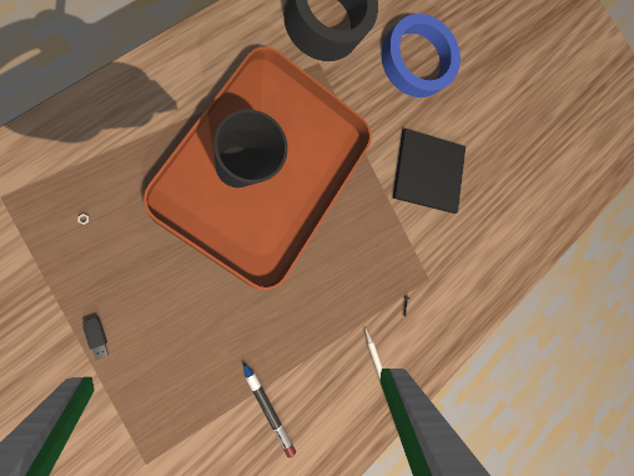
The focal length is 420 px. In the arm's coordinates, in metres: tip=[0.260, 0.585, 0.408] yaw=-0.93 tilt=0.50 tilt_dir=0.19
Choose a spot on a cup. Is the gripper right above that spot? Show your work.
Cup: at (248, 148)
Going straight down, the gripper lands at: (187, 292)
Error right in the image ≈ 0.066 m
Error up in the image ≈ 0.160 m
Image right, in the arm's axes = (cos(yaw), sin(yaw)) = (cos(-0.93), sin(-0.93)) = (0.598, -0.802)
Image up, in the arm's axes = (-sin(yaw), cos(yaw)) = (0.802, 0.598)
Move = error right * image right + error up * image up = 0.066 * (0.598, -0.802) + 0.160 * (0.802, 0.598) = (0.168, 0.043) m
Goal = tip + move = (0.260, 0.585) + (0.168, 0.043) = (0.428, 0.628) m
Length of the move = sqrt(0.168^2 + 0.043^2) = 0.173 m
Lined up (within 0.02 m)? 0.173 >= 0.02, so no
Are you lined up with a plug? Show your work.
Plug: at (95, 337)
Going straight down, the gripper lands at: (187, 292)
Error right in the image ≈ -0.090 m
Error up in the image ≈ -0.040 m
Image right, in the arm's axes = (cos(yaw), sin(yaw)) = (cos(-0.93), sin(-0.93)) = (0.598, -0.802)
Image up, in the arm's axes = (-sin(yaw), cos(yaw)) = (0.802, 0.598)
Move = error right * image right + error up * image up = -0.090 * (0.598, -0.802) + (-0.040) * (0.802, 0.598) = (-0.086, 0.048) m
Goal = tip + move = (0.260, 0.585) + (-0.086, 0.048) = (0.174, 0.633) m
Length of the move = sqrt((-0.086)^2 + 0.048^2) = 0.098 m
Lined up (within 0.02 m)? 0.098 >= 0.02, so no
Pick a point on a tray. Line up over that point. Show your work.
Tray: at (275, 206)
Going straight down, the gripper lands at: (187, 292)
Error right in the image ≈ 0.098 m
Error up in the image ≈ 0.095 m
Image right, in the arm's axes = (cos(yaw), sin(yaw)) = (cos(-0.93), sin(-0.93)) = (0.598, -0.802)
Image up, in the arm's axes = (-sin(yaw), cos(yaw)) = (0.802, 0.598)
Move = error right * image right + error up * image up = 0.098 * (0.598, -0.802) + 0.095 * (0.802, 0.598) = (0.135, -0.022) m
Goal = tip + move = (0.260, 0.585) + (0.135, -0.022) = (0.395, 0.563) m
Length of the move = sqrt(0.135^2 + (-0.022)^2) = 0.137 m
Lined up already (within 0.02 m)? 0.137 >= 0.02, so no
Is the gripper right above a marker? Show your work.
Marker: at (268, 411)
Going straight down, the gripper lands at: (187, 292)
Error right in the image ≈ 0.087 m
Error up in the image ≈ -0.130 m
Image right, in the arm's axes = (cos(yaw), sin(yaw)) = (cos(-0.93), sin(-0.93)) = (0.598, -0.802)
Image up, in the arm's axes = (-sin(yaw), cos(yaw)) = (0.802, 0.598)
Move = error right * image right + error up * image up = 0.087 * (0.598, -0.802) + (-0.130) * (0.802, 0.598) = (-0.052, -0.148) m
Goal = tip + move = (0.260, 0.585) + (-0.052, -0.148) = (0.208, 0.437) m
Length of the move = sqrt((-0.052)^2 + (-0.148)^2) = 0.157 m
Lined up (within 0.02 m)? 0.157 >= 0.02, so no
